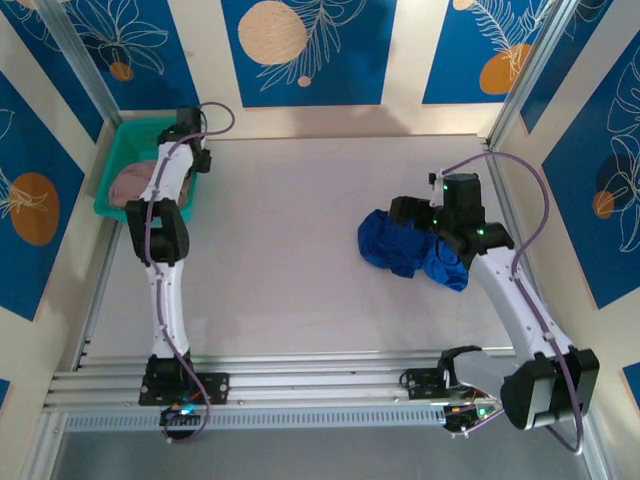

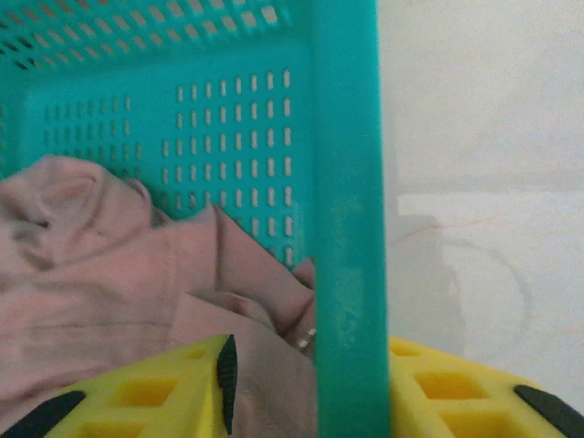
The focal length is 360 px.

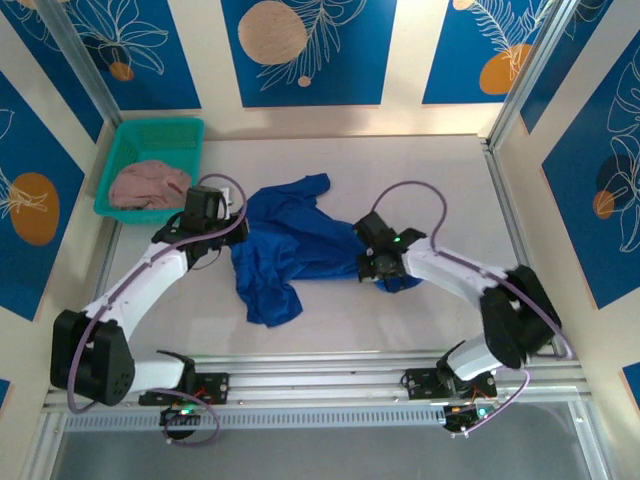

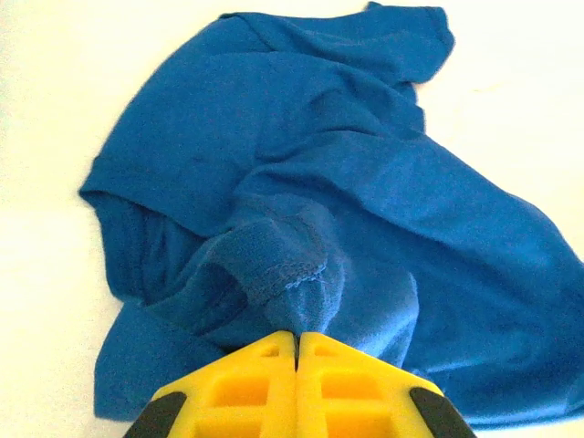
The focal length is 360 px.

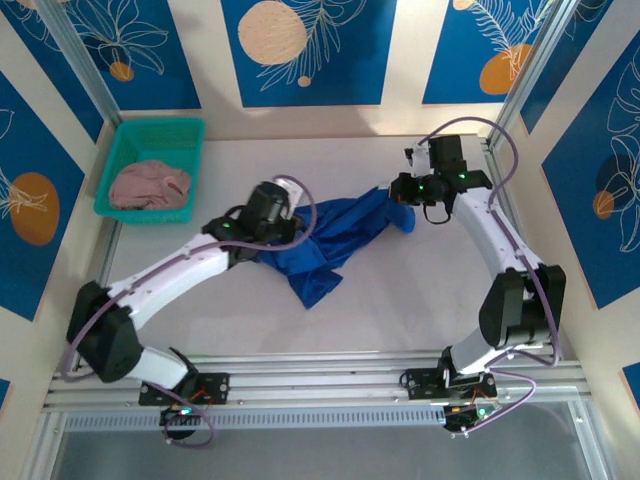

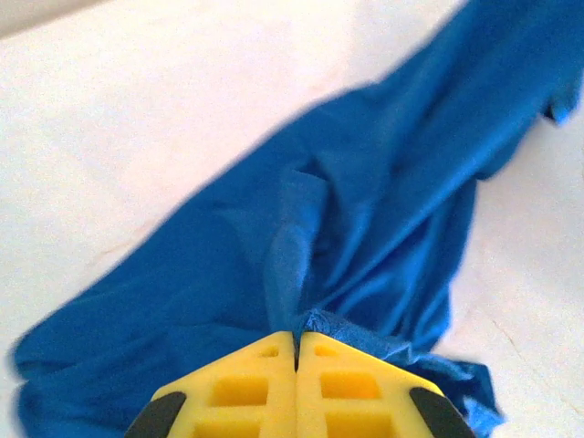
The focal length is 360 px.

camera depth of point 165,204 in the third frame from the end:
21.1 cm.
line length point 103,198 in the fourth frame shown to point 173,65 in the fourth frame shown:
10.0 cm.
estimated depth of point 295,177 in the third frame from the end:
22.5 cm.
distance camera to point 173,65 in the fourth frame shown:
23.8 cm.
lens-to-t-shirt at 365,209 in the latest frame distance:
27.5 cm.
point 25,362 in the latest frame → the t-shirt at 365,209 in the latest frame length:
27.0 cm.
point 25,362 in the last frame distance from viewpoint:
25.3 cm.
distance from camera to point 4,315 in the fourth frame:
18.7 cm.
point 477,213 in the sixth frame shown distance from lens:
30.4 cm.
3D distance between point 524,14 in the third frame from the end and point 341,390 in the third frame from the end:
51.1 cm.
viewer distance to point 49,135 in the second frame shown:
22.2 cm.
